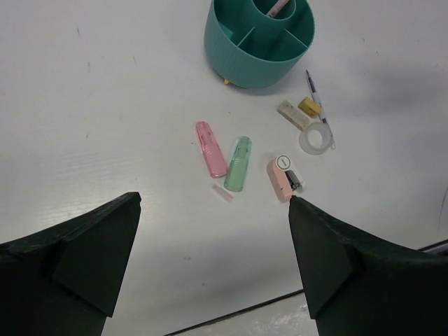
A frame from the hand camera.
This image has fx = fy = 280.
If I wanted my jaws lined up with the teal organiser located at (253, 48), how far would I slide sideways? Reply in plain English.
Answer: Roughly 45mm right.
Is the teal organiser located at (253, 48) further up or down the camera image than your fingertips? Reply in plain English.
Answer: The teal organiser located at (253, 48) is further up in the camera image.
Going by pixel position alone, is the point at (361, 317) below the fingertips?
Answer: Yes.
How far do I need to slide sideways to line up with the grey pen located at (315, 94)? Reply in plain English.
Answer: Estimate: 160mm right.
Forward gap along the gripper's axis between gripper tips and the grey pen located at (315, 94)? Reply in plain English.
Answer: Approx. 320mm.
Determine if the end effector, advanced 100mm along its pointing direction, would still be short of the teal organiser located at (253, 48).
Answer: yes
